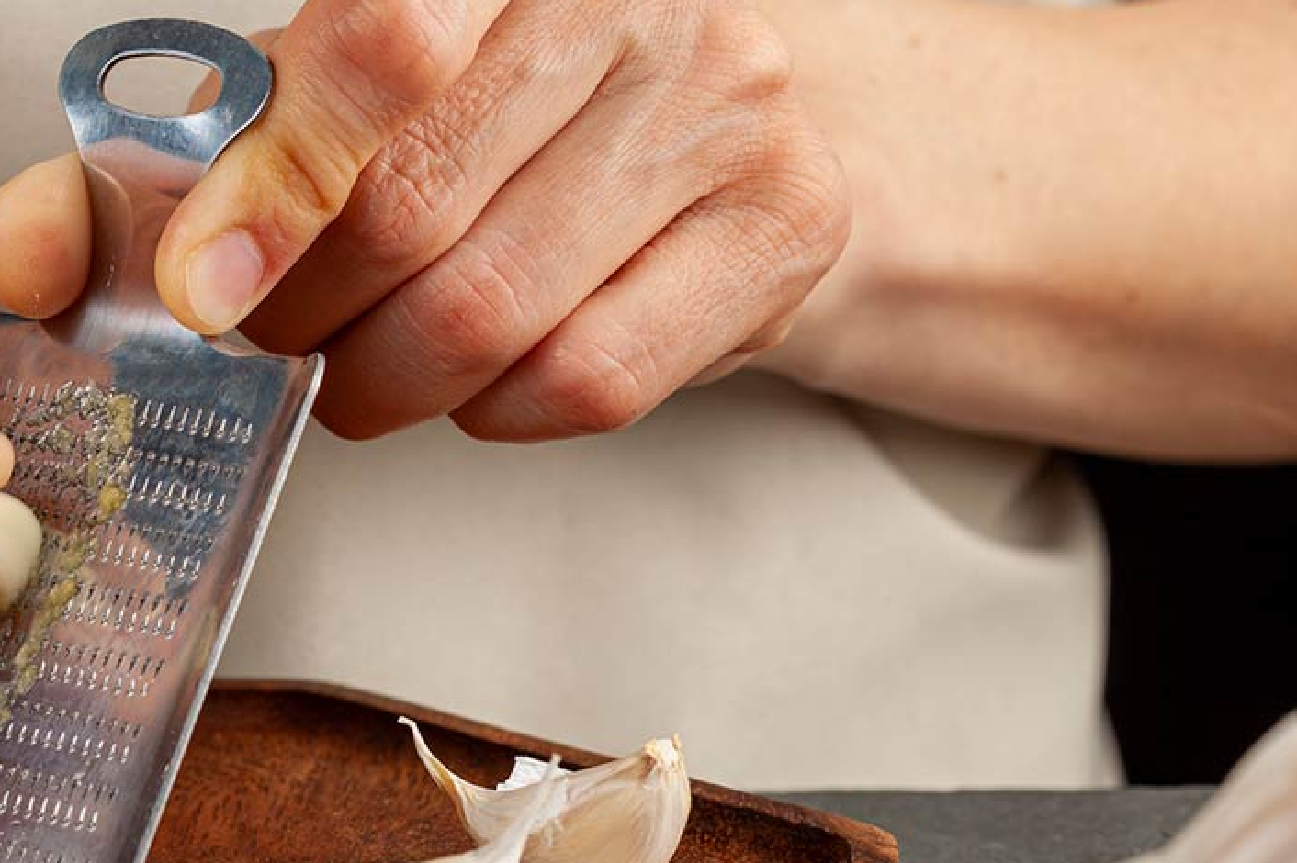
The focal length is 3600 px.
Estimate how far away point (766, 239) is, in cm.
52.2
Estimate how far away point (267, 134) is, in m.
0.47
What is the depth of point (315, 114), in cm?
46.5
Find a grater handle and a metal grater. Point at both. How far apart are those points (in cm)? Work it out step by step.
Grater handle: pixel (146, 164), depth: about 47.5 cm
Metal grater: pixel (74, 612), depth: about 48.2 cm
Gap in the image plane: about 6.0 cm
Depth gap = 48.2 - 47.5 = 0.7 cm
Distance = sqrt(gap in the image plane^2 + depth gap^2) = sqrt(6.0^2 + 0.7^2) = 6.0 cm
